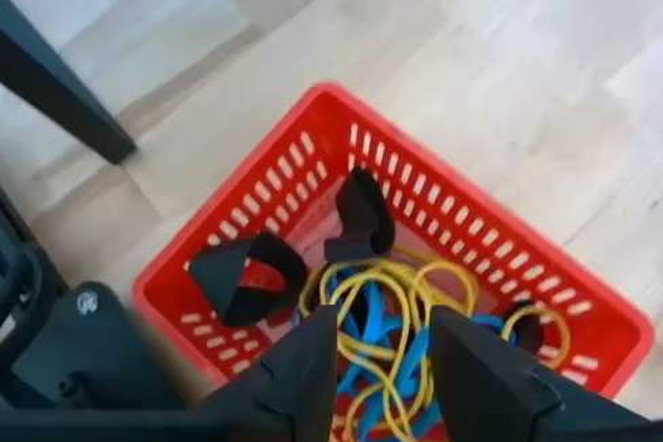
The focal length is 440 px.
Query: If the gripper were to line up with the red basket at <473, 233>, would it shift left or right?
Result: right
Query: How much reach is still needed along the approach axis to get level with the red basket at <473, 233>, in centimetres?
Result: approximately 7.4 cm
